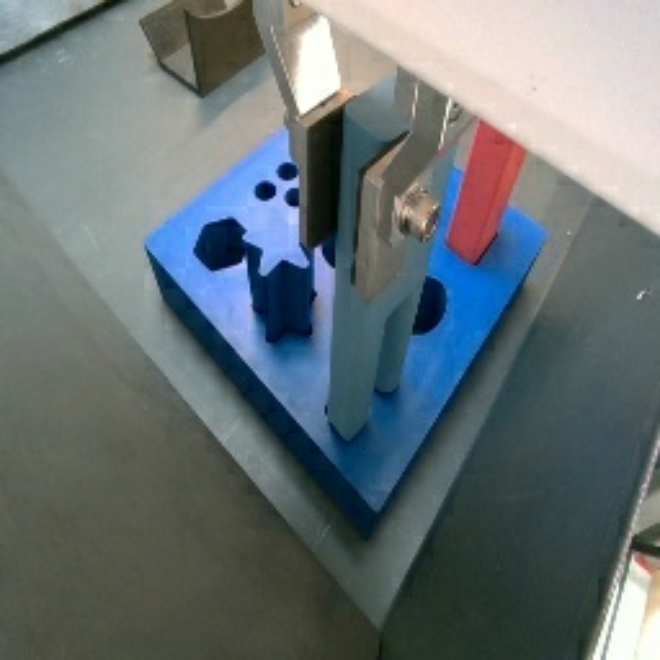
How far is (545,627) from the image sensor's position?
5.15 inches

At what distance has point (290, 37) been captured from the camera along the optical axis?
117 mm

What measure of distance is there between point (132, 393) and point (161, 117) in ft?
0.967

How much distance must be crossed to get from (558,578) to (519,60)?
5.25 inches

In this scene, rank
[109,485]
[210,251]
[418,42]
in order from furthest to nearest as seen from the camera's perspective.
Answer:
[210,251], [109,485], [418,42]

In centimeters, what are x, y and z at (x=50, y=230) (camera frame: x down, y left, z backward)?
(-7.3, 25.9, -38.0)

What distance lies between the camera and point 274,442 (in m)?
0.294

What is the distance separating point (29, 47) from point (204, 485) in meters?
0.534

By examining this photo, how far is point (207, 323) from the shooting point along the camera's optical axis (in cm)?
28.6

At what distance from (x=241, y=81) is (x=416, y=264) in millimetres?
403

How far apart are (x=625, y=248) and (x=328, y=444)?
22.2 cm

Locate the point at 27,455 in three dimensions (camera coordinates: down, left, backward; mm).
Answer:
(43, 139, -188)

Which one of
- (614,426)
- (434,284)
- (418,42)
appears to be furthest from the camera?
(434,284)

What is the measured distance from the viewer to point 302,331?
0.895 ft

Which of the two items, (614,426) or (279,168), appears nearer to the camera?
(614,426)

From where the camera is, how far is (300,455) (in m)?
0.279

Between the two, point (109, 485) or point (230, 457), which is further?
point (230, 457)

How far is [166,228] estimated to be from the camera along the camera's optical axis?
31.5 centimetres

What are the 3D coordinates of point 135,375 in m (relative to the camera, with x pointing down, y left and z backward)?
(0.023, 0.134, -0.288)

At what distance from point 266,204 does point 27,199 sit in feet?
0.852

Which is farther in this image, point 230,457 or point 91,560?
point 230,457

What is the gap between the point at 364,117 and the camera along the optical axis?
127 mm

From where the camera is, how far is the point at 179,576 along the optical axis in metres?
0.190
